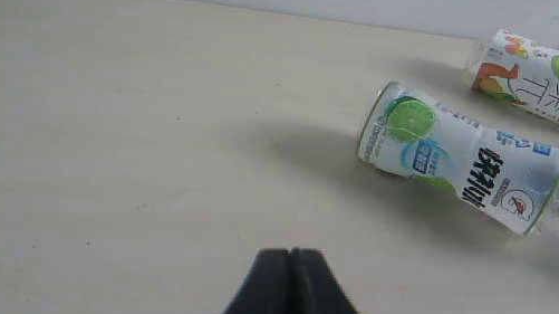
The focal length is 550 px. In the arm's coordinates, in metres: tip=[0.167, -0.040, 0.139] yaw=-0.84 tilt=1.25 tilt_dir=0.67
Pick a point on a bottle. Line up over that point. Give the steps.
Bottle: pixel (522, 181)
Spot straight below the gripper: below the image
Offset right in the image ≈ 0.182 m
Offset up in the image ≈ 0.200 m
Image right, in the arm's axes = (cos(yaw), sin(yaw)) = (cos(-0.84), sin(-0.84)) = (0.667, -0.745)
Image up, in the arm's axes = (-sin(yaw), cos(yaw)) = (0.745, 0.667)
Move = offset right × image right + offset up × image up = 0.182 × (0.667, -0.745) + 0.200 × (0.745, 0.667) = (0.270, -0.002) m
New position = tip + move = (0.167, -0.040) + (0.270, -0.002) = (0.437, -0.042) m
Distance to move = √(0.270² + (-0.002)²) = 0.270 m
Lined up already (within 0.02 m)? 0.270 ≥ 0.02, so no
